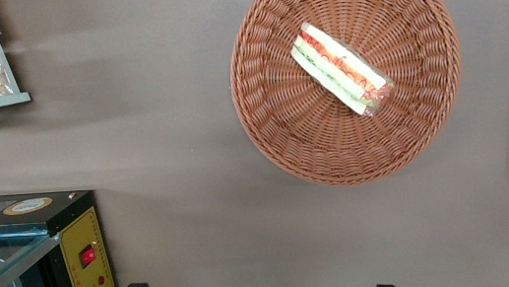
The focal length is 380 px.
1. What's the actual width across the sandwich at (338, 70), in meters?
~0.052 m
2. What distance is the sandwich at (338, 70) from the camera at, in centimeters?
~45.0 cm
